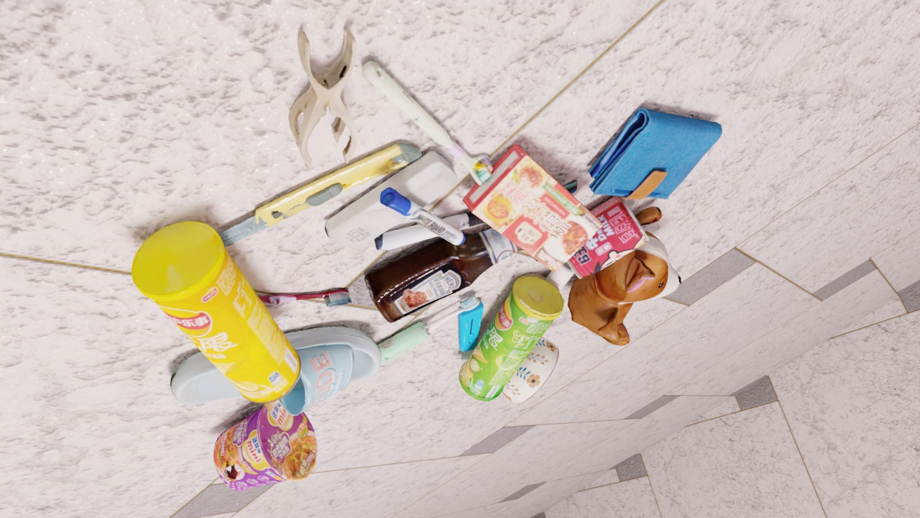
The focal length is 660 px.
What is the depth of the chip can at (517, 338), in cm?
92.0
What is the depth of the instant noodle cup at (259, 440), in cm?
87.7
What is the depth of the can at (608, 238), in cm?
78.2
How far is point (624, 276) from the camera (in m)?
0.805
